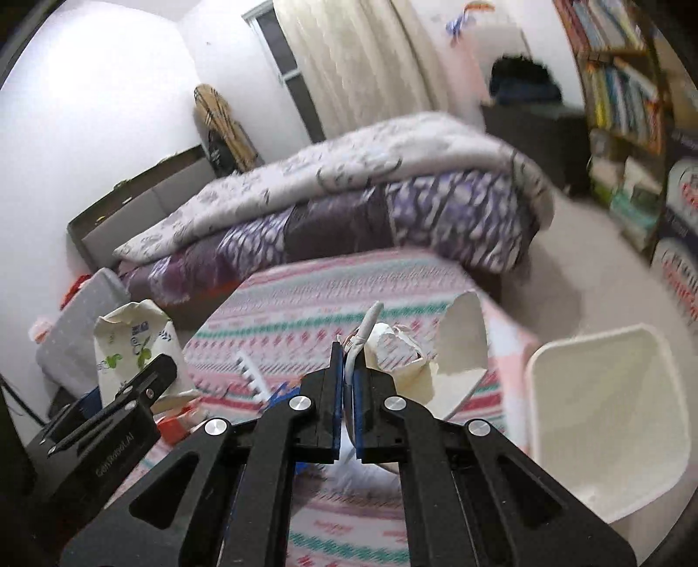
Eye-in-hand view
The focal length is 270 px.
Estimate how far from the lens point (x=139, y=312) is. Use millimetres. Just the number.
148

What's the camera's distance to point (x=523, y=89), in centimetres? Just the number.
105

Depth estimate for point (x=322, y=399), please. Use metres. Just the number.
0.08

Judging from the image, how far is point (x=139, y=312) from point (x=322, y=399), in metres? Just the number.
0.16

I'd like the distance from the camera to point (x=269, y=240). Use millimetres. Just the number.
659

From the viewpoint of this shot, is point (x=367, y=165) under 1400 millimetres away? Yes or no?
Yes.

